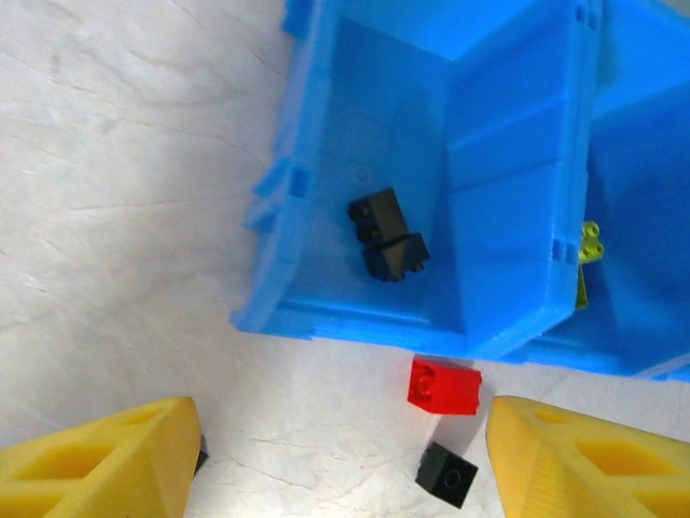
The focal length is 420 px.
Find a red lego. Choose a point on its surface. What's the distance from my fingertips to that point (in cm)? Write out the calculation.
Where the fingertips would meet: pixel (342, 420), depth ≈ 9.3 cm
Red lego: pixel (444, 389), depth ≈ 28.5 cm
Ahead = object depth - fingertip depth = 28.5 - 9.3 = 19.2 cm
Right of the fingertips ≈ 7.1 cm
Down from the fingertips ≈ 5.2 cm
Straight-line distance = sqrt(ahead^2 + right^2 + down^2) = sqrt(19.2^2 + 7.1^2 + 5.2^2) = 21.1 cm
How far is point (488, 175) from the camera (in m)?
0.272
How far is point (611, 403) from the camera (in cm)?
39.1
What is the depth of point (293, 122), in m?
0.187
